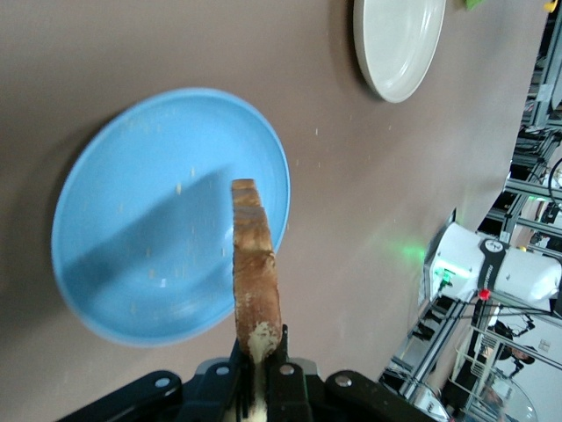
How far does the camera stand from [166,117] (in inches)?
9.43

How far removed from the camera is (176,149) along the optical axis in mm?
255

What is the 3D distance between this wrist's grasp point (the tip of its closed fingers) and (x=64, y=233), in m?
0.138

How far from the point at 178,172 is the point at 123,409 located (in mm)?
190

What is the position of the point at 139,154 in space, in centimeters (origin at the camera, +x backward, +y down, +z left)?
(-23.4, -4.2, 10.0)

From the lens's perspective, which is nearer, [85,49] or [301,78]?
[85,49]

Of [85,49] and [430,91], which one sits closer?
[85,49]

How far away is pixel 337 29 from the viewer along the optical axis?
1.167ft

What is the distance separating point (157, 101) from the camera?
224mm

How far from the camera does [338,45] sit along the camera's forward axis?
36.3cm

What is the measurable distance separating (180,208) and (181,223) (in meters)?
0.013

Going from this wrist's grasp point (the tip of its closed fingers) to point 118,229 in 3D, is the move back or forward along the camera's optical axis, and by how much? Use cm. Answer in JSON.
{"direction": "forward", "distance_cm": 7.4}

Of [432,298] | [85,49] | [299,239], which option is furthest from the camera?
[432,298]

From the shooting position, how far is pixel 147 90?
0.766 ft

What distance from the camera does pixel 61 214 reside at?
0.644 feet

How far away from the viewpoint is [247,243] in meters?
0.143

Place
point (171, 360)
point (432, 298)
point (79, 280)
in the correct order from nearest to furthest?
point (79, 280), point (171, 360), point (432, 298)

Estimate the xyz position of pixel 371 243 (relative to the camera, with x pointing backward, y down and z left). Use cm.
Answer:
(-57.2, 4.8, -14.7)

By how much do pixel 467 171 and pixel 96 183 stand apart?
92.3 cm

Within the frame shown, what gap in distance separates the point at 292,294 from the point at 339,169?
17.2 centimetres

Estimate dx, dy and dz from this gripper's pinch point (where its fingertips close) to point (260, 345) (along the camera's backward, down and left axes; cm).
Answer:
(4.1, -1.5, -0.2)

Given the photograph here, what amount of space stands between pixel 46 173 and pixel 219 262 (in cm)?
15.7

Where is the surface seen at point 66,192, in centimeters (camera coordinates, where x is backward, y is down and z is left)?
(-19.6, -1.3, 12.6)

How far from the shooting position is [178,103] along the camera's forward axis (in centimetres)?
23.9

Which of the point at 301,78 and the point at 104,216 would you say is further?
the point at 301,78

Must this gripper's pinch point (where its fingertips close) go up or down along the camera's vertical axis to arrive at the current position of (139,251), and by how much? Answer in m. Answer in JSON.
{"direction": "up", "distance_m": 0.034}

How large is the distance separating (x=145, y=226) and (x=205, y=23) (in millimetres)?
157
